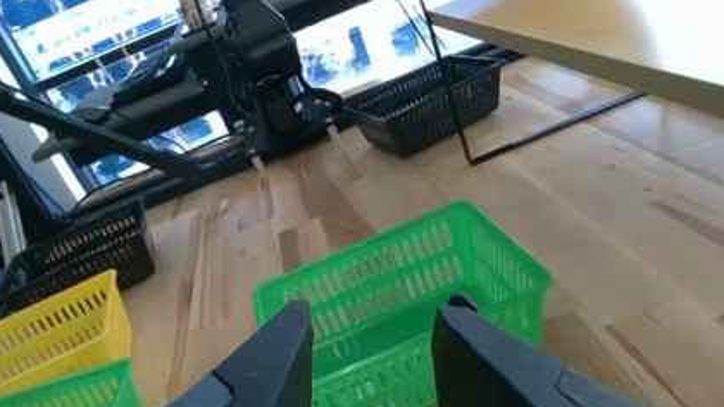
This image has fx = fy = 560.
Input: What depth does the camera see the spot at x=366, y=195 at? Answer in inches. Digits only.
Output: 22.2
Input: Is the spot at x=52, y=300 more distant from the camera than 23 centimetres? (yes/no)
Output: yes
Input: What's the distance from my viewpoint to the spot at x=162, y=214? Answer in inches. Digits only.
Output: 28.0
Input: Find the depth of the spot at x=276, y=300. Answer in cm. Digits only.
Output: 35.9
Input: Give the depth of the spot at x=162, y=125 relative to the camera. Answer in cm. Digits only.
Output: 111.9
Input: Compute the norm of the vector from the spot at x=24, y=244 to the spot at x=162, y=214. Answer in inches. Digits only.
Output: 7.1
